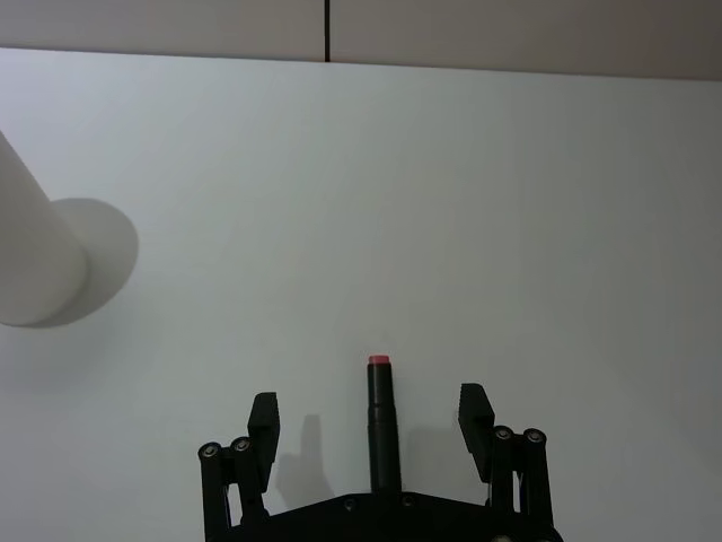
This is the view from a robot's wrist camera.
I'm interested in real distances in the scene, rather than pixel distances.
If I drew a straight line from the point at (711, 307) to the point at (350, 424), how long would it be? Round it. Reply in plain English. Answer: Around 11 in.
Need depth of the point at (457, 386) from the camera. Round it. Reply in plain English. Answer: 11 in, roughly.
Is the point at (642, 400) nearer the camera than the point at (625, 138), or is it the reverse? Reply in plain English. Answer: The point at (642, 400) is nearer the lens.
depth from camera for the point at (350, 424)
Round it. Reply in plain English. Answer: Somewhere near 10 in.
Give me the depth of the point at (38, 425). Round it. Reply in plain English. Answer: I'd estimate 10 in.
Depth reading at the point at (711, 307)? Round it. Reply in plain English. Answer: Its depth is about 13 in.
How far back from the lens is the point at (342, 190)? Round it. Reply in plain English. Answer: It's roughly 13 in from the lens.
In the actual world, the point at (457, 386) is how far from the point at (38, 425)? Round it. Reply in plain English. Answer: It's about 10 in.
